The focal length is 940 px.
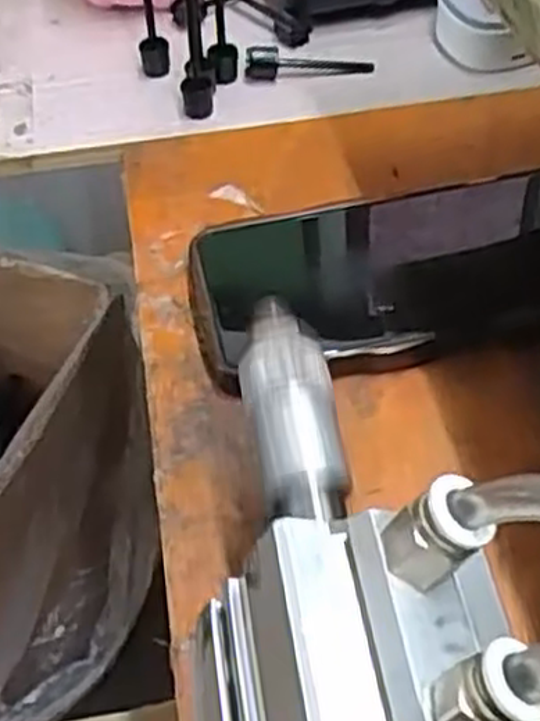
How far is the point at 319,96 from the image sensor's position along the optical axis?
44.5 cm

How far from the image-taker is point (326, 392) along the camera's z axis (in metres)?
0.24

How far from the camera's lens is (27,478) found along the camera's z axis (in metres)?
0.63

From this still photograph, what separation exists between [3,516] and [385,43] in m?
0.38

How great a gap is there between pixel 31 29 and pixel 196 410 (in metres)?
0.27

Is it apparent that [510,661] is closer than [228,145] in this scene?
Yes

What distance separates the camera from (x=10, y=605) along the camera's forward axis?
2.158 feet

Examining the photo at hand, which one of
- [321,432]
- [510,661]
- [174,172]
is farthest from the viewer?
[174,172]

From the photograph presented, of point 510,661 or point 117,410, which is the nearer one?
point 510,661

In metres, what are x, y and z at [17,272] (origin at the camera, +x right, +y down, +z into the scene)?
(-0.206, -0.072, 0.758)

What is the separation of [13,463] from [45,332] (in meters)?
0.22

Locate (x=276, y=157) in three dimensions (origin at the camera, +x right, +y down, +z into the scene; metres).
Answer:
(0.003, -0.089, 0.405)

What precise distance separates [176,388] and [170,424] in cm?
1.5

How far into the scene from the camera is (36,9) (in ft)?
1.65

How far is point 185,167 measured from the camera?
0.41 m

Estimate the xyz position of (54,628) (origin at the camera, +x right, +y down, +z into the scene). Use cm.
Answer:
(-17.4, 21.6, 77.5)

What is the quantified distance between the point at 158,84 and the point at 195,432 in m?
0.21

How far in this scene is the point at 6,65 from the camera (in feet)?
1.56

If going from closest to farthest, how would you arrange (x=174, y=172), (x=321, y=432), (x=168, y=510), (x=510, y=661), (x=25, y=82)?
(x=510, y=661) → (x=321, y=432) → (x=168, y=510) → (x=174, y=172) → (x=25, y=82)

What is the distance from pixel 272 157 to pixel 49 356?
528mm

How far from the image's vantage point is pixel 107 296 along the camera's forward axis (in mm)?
739

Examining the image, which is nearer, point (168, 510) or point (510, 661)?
point (510, 661)

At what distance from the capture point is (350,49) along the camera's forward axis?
46.8 cm
